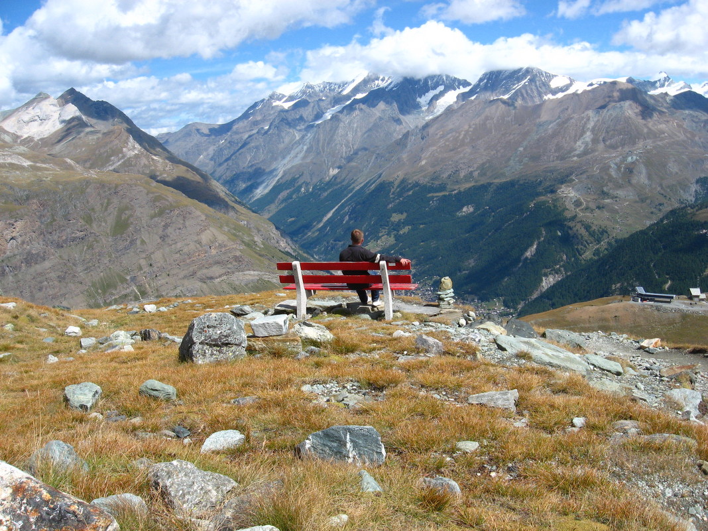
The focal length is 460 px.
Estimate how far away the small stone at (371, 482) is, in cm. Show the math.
Opposite edges: (361, 470), (380, 492)
True size ≈ 34.0 cm
Apparent size = √((380 - 361)² + (492 - 470)²) = 29 px
Distance = focal length · true size / apparent size = 460 · 34.0 / 29 = 539.3 cm
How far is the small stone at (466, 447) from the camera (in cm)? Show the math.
Opposite edges: (455, 446), (479, 446)
True size ≈ 34.9 cm
Apparent size = 479 - 455 = 24 px
Distance = focal length · true size / apparent size = 460 · 34.9 / 24 = 668.9 cm
